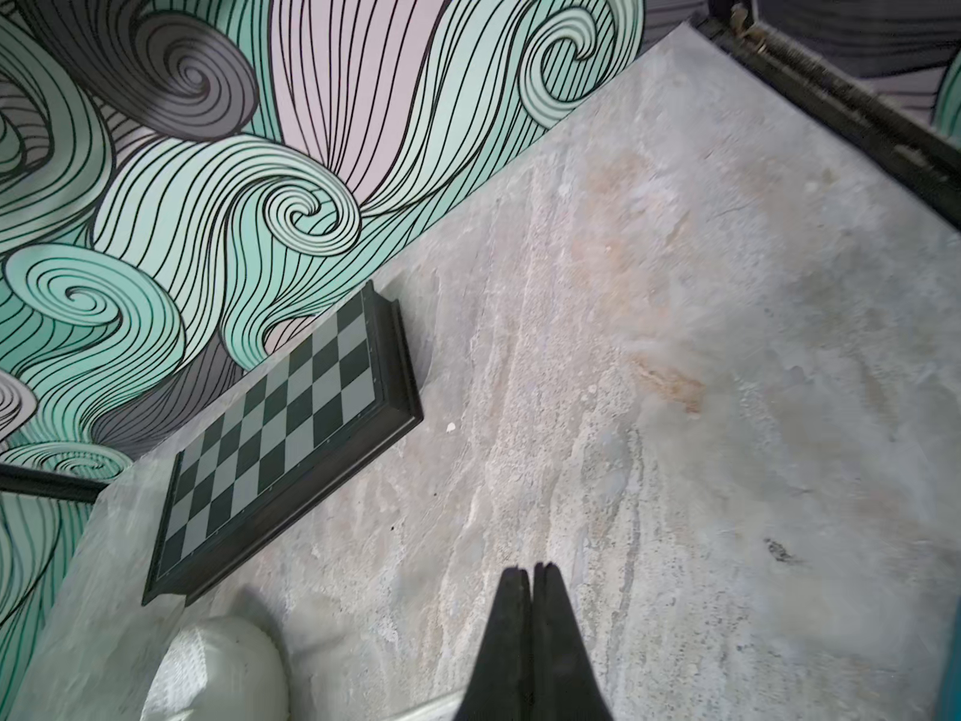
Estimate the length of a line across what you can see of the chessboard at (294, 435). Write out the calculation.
Physical span ~ 33.8 cm
Opposite edges: (153, 554), (404, 343)
Span in pixels = sqrt((404 - 153)**2 + (554 - 343)**2) = 328 px
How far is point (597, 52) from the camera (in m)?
0.413
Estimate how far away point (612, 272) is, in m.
0.294
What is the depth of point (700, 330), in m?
0.244
